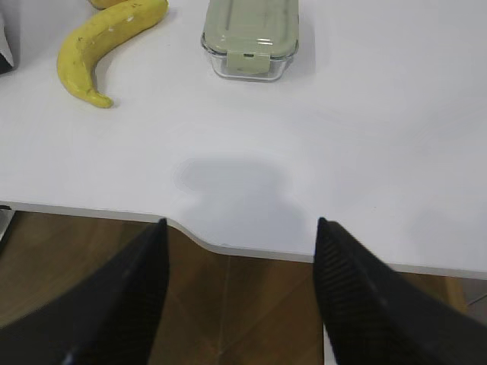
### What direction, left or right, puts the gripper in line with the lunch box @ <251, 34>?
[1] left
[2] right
2

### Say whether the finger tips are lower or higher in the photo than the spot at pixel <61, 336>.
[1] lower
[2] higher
2

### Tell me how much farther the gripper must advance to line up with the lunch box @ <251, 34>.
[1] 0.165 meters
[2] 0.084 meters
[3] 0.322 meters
3

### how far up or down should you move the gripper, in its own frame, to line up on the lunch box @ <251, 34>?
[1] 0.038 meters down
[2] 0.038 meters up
2

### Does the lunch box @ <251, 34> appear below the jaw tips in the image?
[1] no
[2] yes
1

